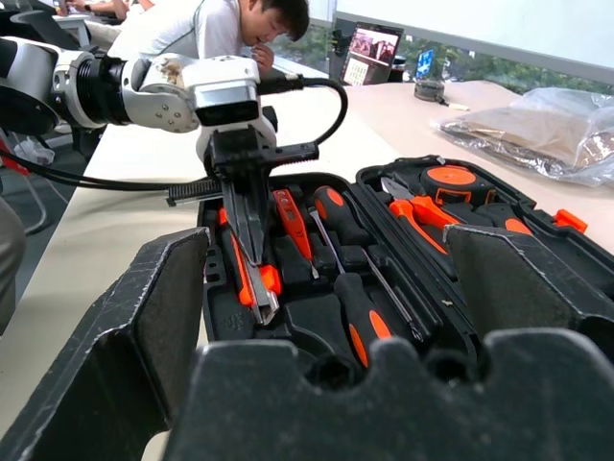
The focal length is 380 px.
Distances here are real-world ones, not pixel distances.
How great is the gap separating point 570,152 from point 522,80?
0.615 metres

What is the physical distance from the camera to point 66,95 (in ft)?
1.027

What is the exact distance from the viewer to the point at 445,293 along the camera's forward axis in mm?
242

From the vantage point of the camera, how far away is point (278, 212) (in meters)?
0.323

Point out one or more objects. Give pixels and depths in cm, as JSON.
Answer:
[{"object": "thin red tester screwdriver", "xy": [288, 212], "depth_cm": 31.9}]

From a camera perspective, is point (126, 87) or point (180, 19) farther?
point (180, 19)

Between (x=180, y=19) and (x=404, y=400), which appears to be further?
(x=180, y=19)

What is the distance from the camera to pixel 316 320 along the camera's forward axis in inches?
8.94

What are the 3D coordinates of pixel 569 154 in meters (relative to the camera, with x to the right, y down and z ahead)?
(0.307, -0.085, 0.434)

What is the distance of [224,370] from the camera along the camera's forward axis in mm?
45

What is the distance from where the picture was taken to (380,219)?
1.022 feet

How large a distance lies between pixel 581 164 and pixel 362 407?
503mm

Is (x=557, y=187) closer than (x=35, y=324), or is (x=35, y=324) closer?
(x=35, y=324)

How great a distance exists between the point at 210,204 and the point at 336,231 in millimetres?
109

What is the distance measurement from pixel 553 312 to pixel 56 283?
0.315 m

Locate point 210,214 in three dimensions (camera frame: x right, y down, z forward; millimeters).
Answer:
(-76, -11, 314)

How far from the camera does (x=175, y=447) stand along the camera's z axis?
0.132 ft

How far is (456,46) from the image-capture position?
3.416 feet
